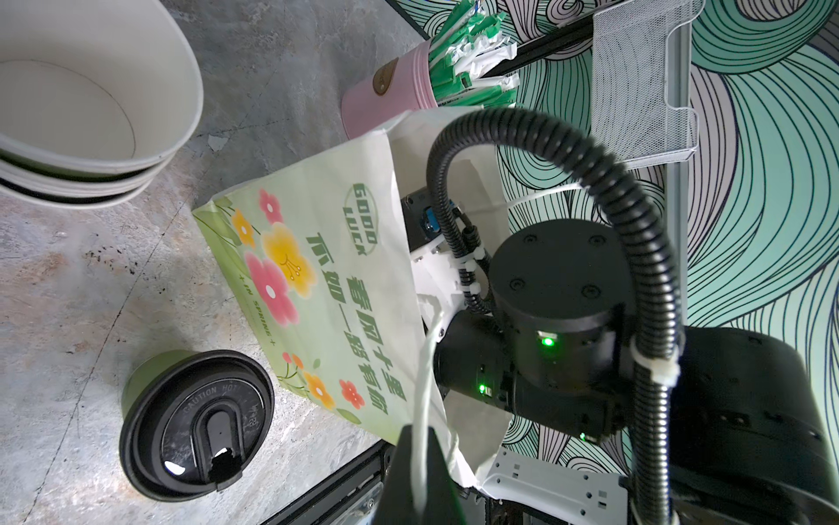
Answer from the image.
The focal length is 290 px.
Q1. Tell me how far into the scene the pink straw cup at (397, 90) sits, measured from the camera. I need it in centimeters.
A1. The pink straw cup at (397, 90) sits about 37.0 centimeters away.

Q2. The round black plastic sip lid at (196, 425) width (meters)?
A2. roughly 0.081 meters

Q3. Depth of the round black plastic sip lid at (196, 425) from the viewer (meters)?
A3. Its depth is about 0.187 meters.

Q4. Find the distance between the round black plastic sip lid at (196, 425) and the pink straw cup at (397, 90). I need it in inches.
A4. Roughly 14.7 inches in a straight line.

